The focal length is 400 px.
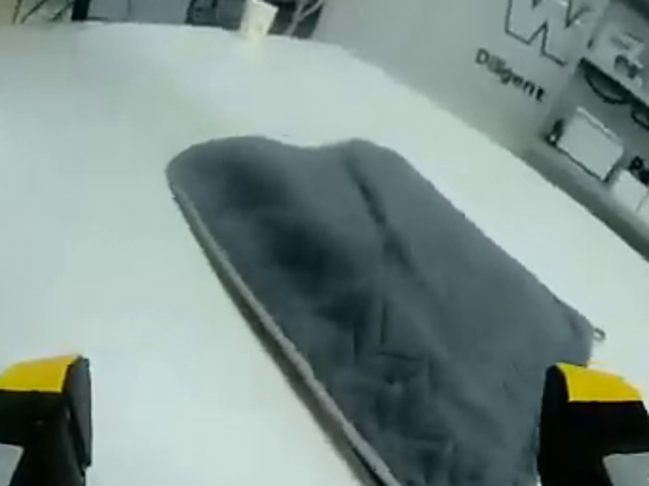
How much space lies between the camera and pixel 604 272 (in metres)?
0.603

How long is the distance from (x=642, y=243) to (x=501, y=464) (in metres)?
2.603

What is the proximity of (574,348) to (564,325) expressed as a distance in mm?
31

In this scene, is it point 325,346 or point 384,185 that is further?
point 384,185

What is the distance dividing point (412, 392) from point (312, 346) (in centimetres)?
6.6

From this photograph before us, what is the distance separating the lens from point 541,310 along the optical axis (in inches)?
14.38

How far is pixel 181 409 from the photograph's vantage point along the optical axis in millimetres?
177

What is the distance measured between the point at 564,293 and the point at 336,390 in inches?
15.41

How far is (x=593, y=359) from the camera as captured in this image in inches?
14.35

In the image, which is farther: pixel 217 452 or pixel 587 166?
pixel 587 166

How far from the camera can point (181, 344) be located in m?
0.205

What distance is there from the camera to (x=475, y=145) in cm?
84.6

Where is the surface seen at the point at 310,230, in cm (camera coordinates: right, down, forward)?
(-1.0, -0.9, 29.0)

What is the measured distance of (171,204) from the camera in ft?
0.940

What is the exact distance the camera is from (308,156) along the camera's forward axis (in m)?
0.408

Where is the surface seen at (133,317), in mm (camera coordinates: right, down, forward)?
(-104, 44, 203)

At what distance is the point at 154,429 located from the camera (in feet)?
0.534

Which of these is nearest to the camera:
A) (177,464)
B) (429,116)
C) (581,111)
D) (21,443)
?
(21,443)

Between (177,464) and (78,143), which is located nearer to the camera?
(177,464)

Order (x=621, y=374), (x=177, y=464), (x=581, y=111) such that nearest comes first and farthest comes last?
(x=177, y=464)
(x=621, y=374)
(x=581, y=111)

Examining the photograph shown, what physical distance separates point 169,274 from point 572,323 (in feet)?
1.277

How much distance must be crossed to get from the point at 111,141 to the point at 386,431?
30.8cm

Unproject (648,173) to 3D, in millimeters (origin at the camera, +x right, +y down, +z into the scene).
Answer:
(2131, -353, 1978)
